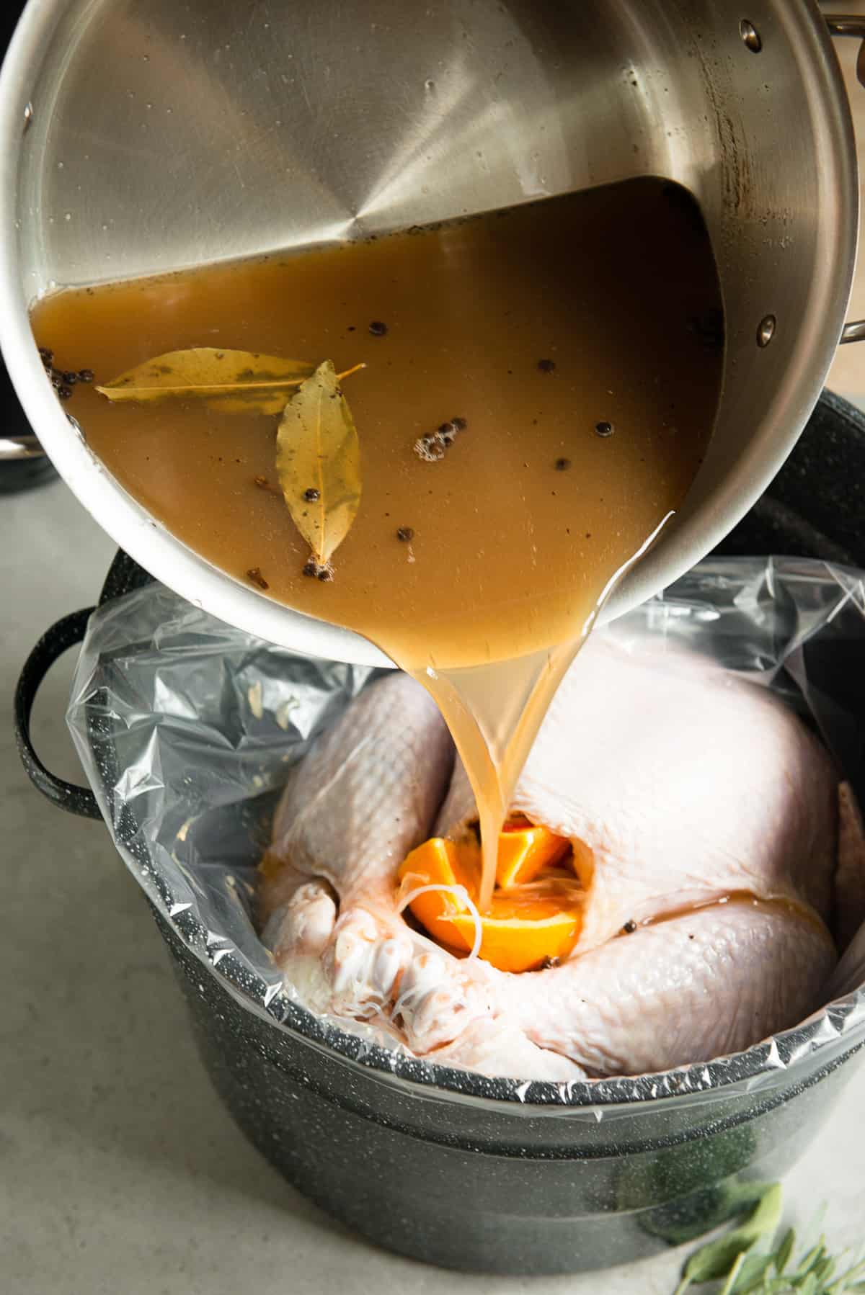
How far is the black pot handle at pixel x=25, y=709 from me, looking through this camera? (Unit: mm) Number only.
798

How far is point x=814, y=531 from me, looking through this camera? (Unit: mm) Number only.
951

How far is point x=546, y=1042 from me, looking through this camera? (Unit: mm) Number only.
791

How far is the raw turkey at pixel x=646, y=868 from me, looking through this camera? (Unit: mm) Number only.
835

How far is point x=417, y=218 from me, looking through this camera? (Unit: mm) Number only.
762

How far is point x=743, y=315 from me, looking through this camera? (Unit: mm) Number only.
732

